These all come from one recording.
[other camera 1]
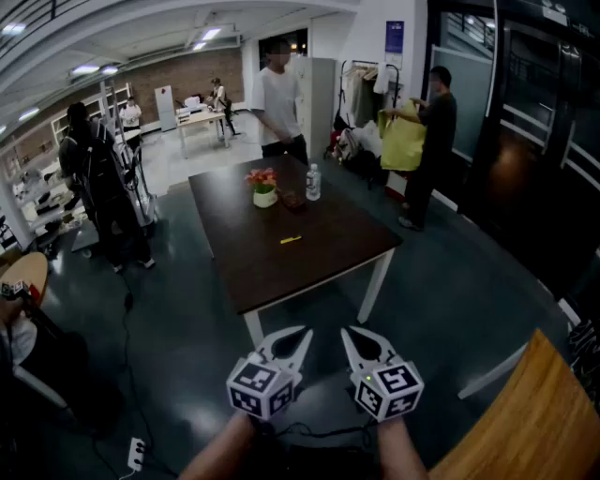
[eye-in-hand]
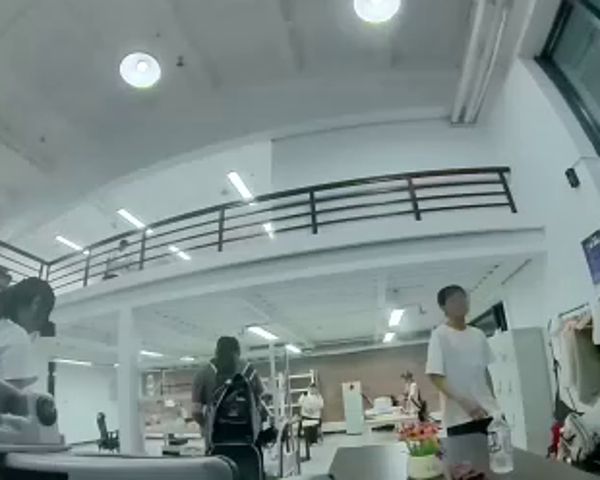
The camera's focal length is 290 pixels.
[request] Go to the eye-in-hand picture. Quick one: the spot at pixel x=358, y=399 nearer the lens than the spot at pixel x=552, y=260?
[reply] No
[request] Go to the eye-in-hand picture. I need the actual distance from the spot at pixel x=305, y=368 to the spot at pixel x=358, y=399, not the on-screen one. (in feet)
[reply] About 4.2 feet
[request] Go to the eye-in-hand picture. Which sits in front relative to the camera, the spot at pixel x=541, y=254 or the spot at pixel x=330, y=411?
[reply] The spot at pixel x=541, y=254
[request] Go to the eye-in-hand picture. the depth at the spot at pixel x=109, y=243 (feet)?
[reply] About 14.8 feet
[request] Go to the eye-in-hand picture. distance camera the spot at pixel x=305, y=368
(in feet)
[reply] About 18.2 feet
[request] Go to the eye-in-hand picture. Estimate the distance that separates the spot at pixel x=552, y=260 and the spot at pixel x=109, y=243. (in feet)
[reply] About 20.1 feet
